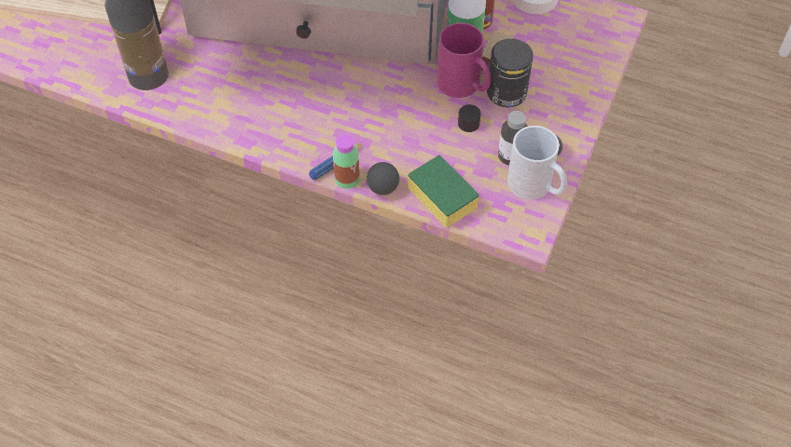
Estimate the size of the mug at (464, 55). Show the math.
Physical size ≈ 13.3 cm
Edges: (464, 23), (464, 97)
Size in the image = 97 - 23 = 74 px
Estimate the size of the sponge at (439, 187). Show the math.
Physical size ≈ 11.5 cm
Edges: (420, 166), (465, 214)
Size in the image = √((465 - 420)² + (214 - 166)²) = 66 px
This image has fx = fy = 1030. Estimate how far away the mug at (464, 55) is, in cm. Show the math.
Depth = focal length · physical size / size in the image = 1030 · 13.3 / 74 = 185.1 cm
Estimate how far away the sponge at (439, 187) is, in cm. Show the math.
Depth = focal length · physical size / size in the image = 1030 · 11.5 / 66 = 179.5 cm
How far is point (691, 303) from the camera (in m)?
2.465
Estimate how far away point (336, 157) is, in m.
1.730
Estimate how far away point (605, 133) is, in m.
2.751
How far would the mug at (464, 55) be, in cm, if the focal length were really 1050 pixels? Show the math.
Depth = focal length · physical size / size in the image = 1050 · 13.3 / 74 = 188.7 cm
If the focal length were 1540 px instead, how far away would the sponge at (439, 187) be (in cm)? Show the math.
Depth = focal length · physical size / size in the image = 1540 · 11.5 / 66 = 268.3 cm
